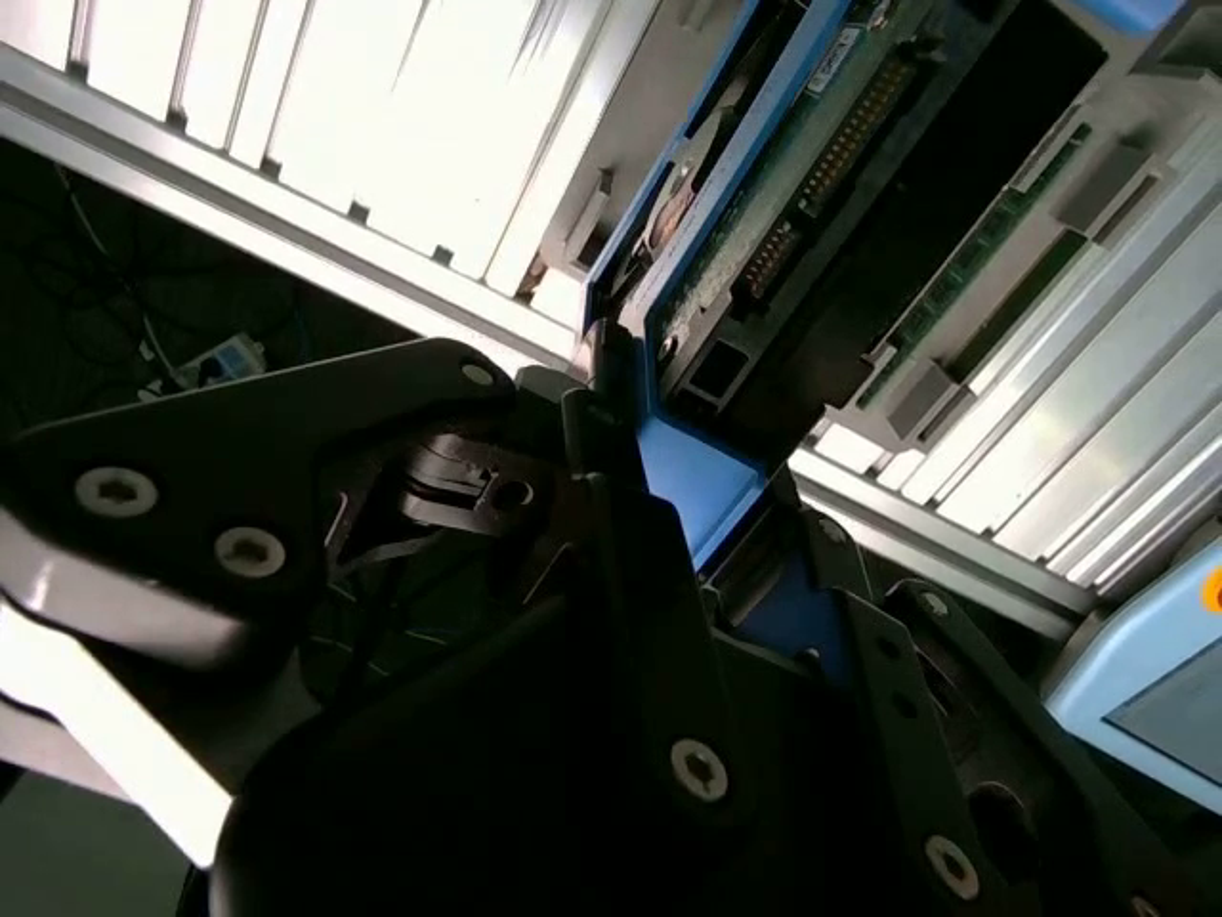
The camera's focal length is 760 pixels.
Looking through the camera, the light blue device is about 42.0 centimeters away.
